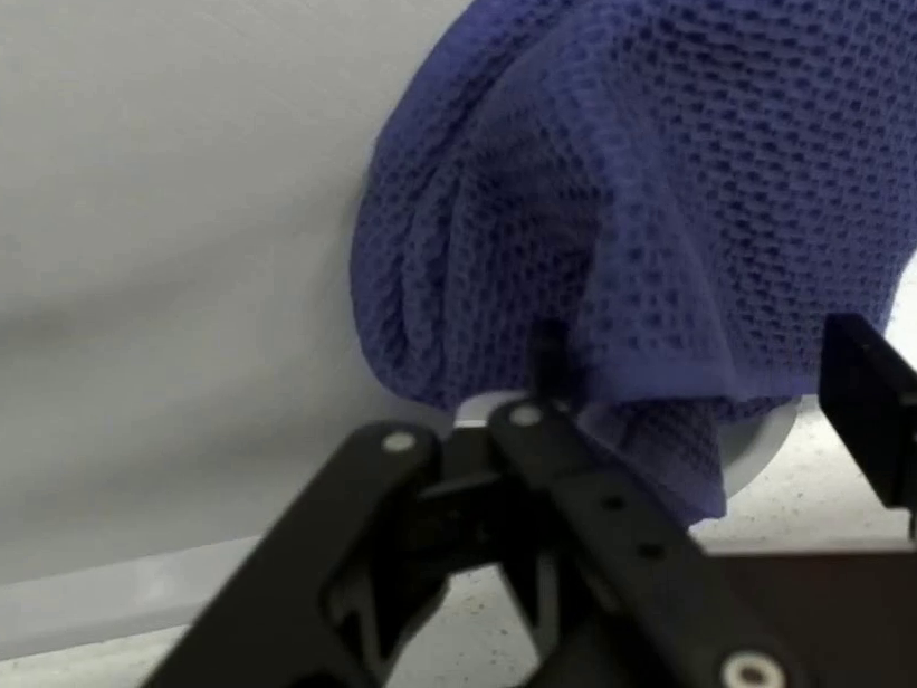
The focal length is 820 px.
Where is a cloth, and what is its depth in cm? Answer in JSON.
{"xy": [668, 170], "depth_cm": 17.6}
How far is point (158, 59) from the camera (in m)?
0.216
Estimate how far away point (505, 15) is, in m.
0.205
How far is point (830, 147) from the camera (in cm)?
18.5
